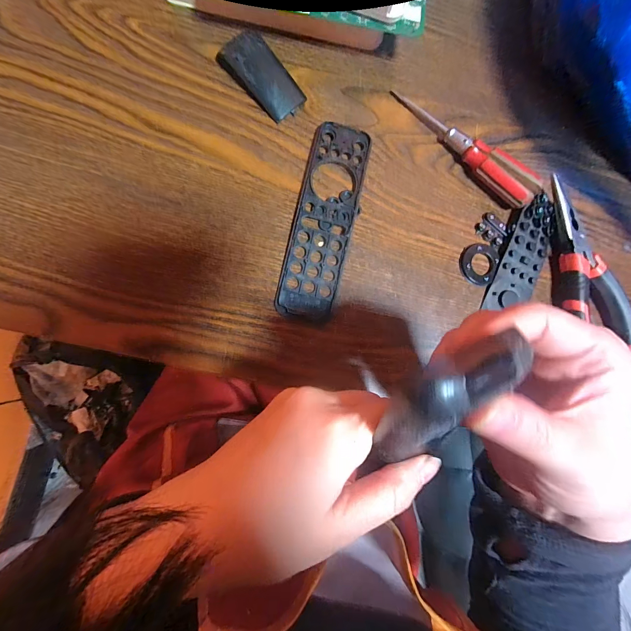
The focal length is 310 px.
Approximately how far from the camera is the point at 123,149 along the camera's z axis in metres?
0.22

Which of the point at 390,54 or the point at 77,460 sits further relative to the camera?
the point at 77,460

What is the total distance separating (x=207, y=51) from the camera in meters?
0.23

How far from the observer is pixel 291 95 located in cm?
23.8

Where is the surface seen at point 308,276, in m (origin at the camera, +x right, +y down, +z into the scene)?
(-0.005, -0.029, 0.231)

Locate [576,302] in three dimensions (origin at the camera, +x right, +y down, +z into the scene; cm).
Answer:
(20.5, -1.0, 24.2)

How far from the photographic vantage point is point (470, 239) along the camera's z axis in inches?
9.97

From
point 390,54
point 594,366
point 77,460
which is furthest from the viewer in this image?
point 77,460

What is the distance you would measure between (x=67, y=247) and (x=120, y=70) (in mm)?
136

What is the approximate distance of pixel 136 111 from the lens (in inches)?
8.81

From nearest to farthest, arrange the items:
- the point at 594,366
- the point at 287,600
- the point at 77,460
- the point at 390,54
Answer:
the point at 594,366 → the point at 287,600 → the point at 390,54 → the point at 77,460

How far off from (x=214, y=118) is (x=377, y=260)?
164mm

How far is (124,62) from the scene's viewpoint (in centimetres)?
22.5

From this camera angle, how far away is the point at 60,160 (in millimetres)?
212

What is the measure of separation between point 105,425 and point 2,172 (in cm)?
60.7

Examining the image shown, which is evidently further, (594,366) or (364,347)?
(364,347)

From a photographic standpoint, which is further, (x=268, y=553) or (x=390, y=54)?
(x=390, y=54)

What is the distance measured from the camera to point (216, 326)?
221 mm

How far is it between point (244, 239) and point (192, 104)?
10.9 centimetres

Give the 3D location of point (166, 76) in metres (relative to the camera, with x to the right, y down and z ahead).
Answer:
(-0.111, -0.178, 0.230)

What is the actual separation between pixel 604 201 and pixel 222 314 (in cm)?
34.1

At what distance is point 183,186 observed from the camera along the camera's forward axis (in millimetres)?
225

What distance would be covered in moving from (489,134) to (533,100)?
1.94 inches
